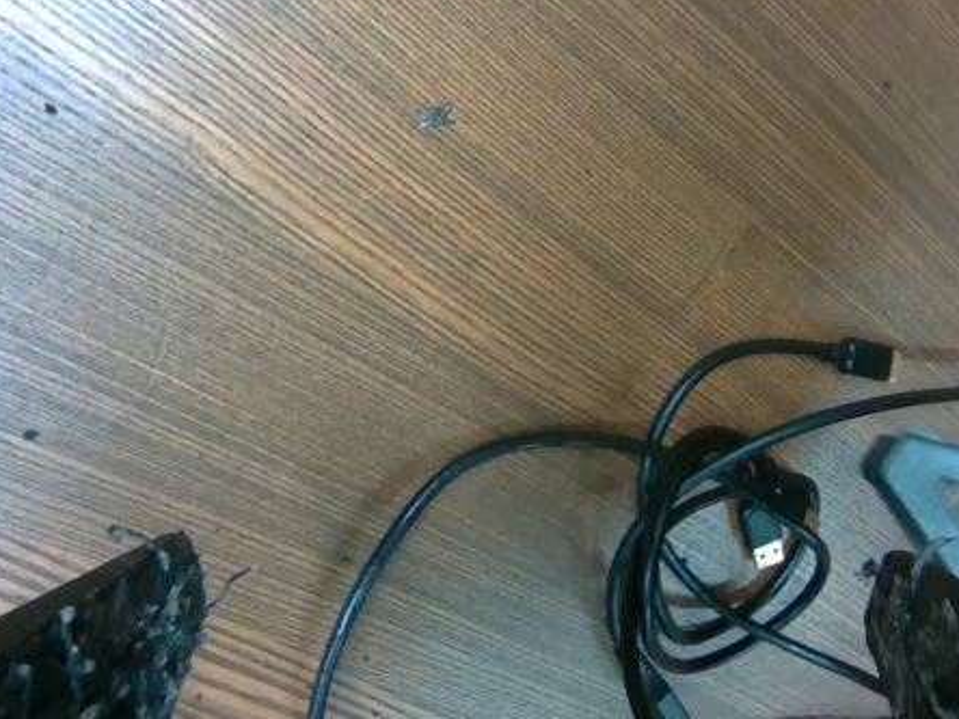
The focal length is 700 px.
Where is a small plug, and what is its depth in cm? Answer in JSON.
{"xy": [862, 359], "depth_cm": 28.5}
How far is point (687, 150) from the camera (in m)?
0.249
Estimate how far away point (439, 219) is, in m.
0.227
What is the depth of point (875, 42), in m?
0.263
